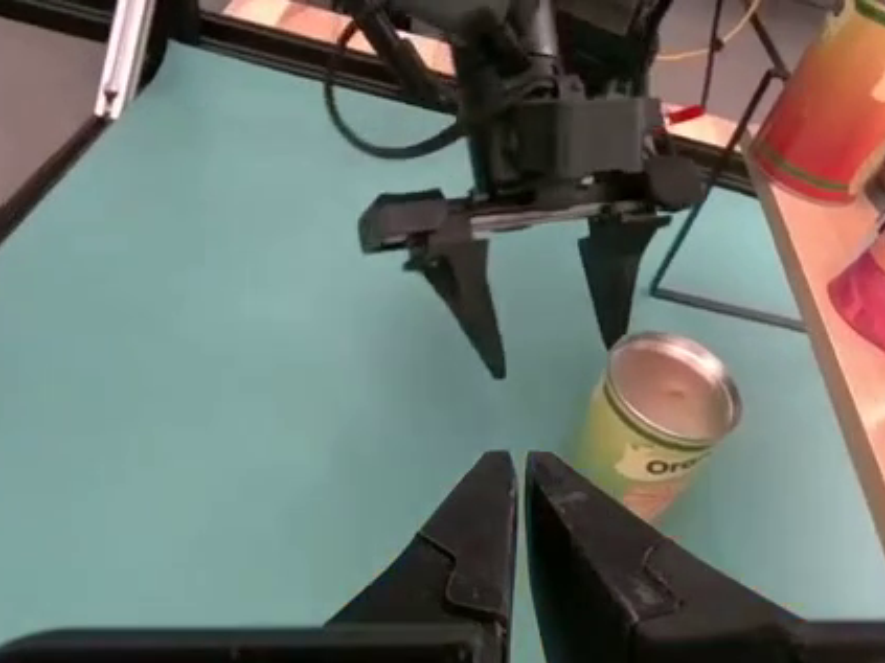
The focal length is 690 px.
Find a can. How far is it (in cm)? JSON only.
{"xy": [666, 404], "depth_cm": 31.4}
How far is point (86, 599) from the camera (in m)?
0.291
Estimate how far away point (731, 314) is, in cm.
53.3
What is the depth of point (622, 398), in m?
0.313
